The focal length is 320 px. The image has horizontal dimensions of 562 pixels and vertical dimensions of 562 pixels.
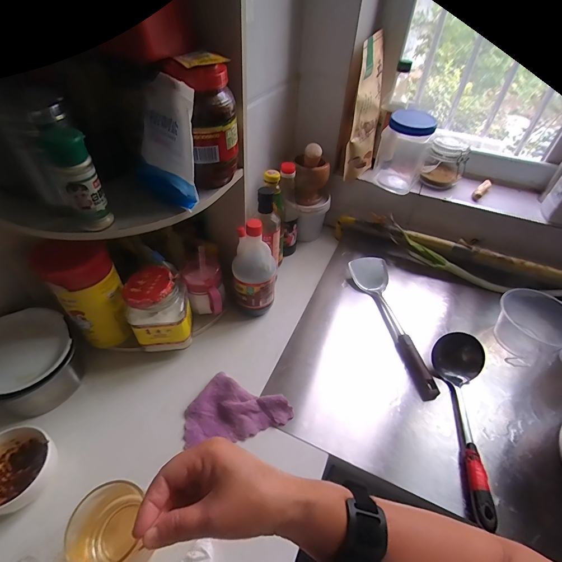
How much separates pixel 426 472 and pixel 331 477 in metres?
0.15

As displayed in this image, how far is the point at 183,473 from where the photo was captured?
256 mm

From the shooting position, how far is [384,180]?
81.5 centimetres

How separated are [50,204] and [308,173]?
20.17 inches

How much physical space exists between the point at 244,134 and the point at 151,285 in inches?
11.32

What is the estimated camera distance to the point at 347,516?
253 millimetres

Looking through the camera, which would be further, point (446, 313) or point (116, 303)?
point (446, 313)

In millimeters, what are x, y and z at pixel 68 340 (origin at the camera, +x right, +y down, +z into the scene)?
(-356, 100, 535)

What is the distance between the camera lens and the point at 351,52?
0.65 metres

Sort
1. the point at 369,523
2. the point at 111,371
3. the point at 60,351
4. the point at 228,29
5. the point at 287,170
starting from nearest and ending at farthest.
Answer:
the point at 369,523
the point at 228,29
the point at 60,351
the point at 111,371
the point at 287,170

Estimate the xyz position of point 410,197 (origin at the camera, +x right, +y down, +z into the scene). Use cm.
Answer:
(31.7, -20.4, 78.4)

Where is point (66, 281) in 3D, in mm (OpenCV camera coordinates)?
(-327, 1, 487)

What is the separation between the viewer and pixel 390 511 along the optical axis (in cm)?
27.5

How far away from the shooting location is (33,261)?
45.2 cm

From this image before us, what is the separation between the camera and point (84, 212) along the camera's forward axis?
38.7 centimetres

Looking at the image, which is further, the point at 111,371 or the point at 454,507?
the point at 111,371

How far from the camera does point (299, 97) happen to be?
2.459 feet

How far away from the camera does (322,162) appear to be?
75.3 centimetres

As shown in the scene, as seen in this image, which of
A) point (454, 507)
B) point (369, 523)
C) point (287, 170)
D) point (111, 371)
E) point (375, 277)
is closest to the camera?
point (369, 523)

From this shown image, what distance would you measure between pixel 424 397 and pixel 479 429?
0.10m

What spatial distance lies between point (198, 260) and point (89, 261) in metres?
0.20

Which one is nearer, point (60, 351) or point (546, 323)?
point (60, 351)

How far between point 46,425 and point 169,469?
0.43m
